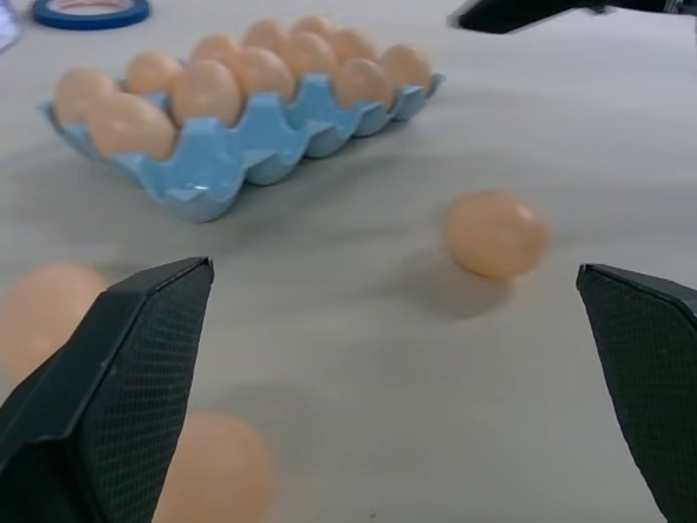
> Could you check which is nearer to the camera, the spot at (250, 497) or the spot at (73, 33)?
The spot at (250, 497).
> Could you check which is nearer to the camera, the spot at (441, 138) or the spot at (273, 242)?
The spot at (273, 242).
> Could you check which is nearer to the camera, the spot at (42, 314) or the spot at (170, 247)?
The spot at (42, 314).
